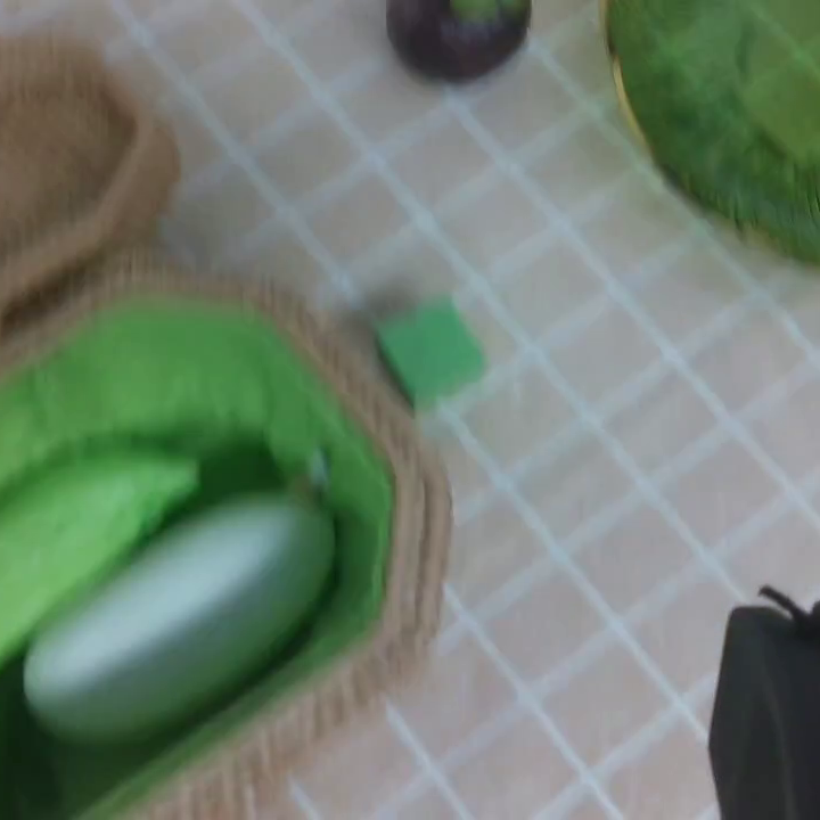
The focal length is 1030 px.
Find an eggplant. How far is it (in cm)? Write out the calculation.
Pixel: (454, 35)
Opposite edges: (391, 41), (524, 41)
Span in the image = 524 − 391 = 133 px
Physical span ≈ 6.0 cm
Depth = focal length × physical span ÷ span in the image = 1030 × 6.0 ÷ 133 = 46.5 cm
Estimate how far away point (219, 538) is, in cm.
36.9
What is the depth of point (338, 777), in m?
0.41
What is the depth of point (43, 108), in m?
0.45
